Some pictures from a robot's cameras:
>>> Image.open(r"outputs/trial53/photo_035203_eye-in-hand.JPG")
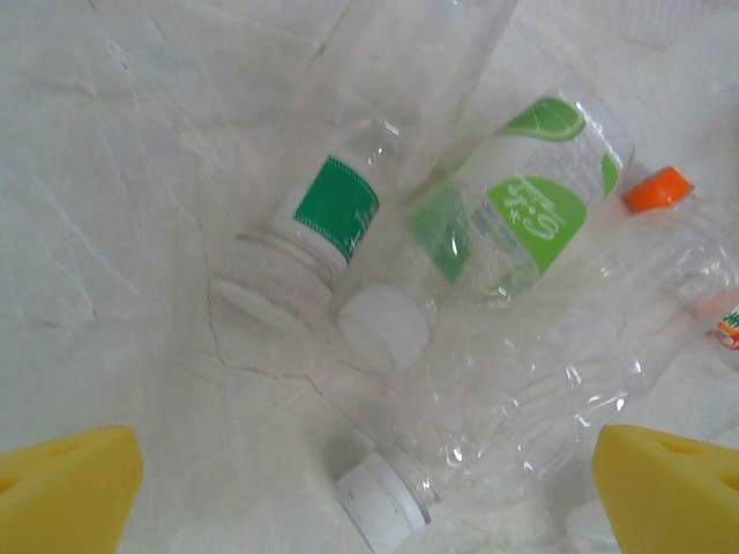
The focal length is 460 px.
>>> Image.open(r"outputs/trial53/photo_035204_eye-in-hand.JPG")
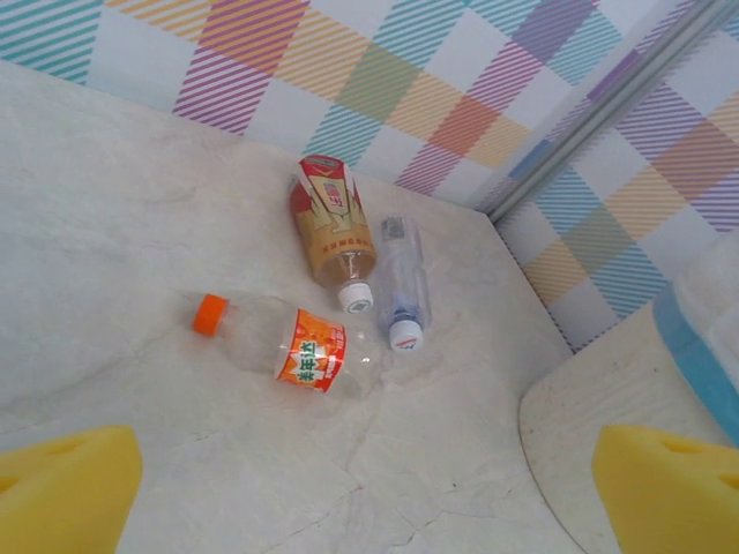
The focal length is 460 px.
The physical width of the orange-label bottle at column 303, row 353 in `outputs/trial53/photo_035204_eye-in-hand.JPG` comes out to 4 cm.
